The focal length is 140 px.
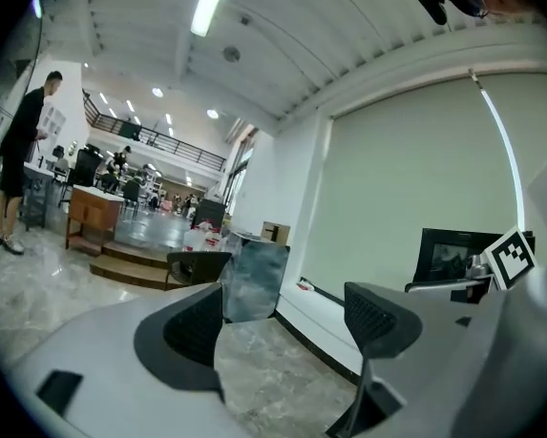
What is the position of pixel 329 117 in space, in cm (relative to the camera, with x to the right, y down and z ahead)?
(75.6, -139.4, 163.3)

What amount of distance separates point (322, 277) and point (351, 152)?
1.33 m

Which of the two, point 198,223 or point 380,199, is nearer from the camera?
point 380,199

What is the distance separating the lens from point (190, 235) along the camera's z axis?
5.477 feet

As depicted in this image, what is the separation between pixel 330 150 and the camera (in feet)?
5.12

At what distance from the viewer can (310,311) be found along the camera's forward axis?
1065 mm

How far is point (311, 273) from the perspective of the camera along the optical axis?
4.645 feet

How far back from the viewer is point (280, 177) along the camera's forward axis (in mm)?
2004

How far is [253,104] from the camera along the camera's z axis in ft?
7.02

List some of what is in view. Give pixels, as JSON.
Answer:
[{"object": "fridge", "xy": [451, 259]}]

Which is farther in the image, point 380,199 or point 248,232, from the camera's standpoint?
point 248,232

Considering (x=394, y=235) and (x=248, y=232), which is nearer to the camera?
(x=394, y=235)

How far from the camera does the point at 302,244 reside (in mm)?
1520

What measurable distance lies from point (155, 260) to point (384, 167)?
265.6 cm

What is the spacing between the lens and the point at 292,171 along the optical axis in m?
1.78

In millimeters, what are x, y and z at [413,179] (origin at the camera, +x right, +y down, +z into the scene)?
(1046, -287, 778)

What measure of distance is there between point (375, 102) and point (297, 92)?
1131 mm

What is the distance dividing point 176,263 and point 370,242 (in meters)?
1.61
